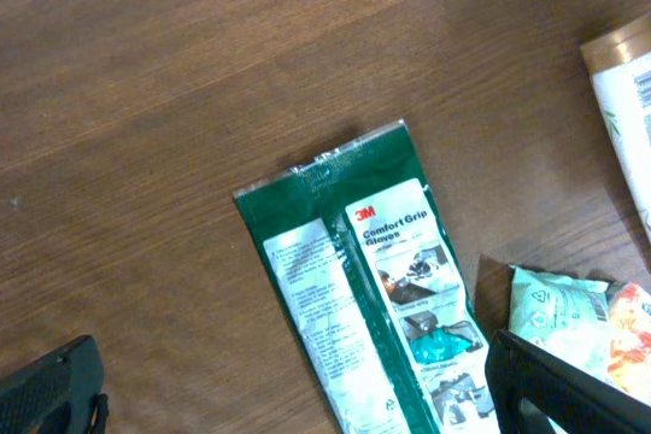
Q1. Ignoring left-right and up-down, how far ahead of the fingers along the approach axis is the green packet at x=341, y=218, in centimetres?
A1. 20.0

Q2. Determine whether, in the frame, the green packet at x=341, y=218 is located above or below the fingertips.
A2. above

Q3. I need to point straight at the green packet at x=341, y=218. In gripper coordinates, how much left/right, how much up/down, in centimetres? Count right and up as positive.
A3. (3.5, -6.2)

